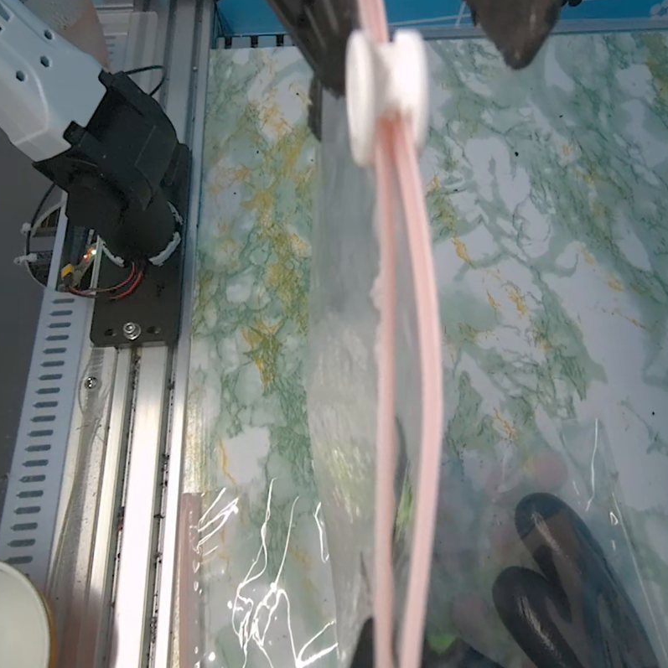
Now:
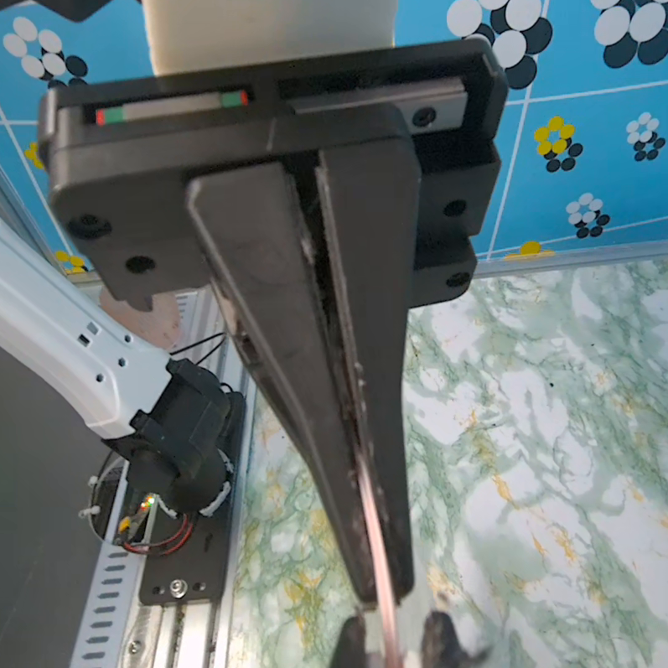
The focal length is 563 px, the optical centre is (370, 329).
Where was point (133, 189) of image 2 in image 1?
moved
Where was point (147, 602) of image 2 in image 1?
[99, 343]
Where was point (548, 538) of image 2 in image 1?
[502, 295]
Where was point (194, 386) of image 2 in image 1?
[135, 106]
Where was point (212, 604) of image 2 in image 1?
[168, 348]
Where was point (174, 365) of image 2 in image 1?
[109, 78]
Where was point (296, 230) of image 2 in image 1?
out of view
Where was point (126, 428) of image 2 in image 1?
[61, 143]
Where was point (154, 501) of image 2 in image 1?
[98, 250]
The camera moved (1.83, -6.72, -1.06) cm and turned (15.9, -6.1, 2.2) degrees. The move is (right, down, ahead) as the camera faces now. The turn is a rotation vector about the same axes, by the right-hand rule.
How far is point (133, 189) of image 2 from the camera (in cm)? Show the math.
Match in image 1: it moved, so can't triangulate
Depth ≈ 11.1 cm
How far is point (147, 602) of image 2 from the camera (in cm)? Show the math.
Match in image 1: (99, 343)
Lens distortion: small, but non-square pixels can throw off triangulation
Depth ≈ 47.5 cm
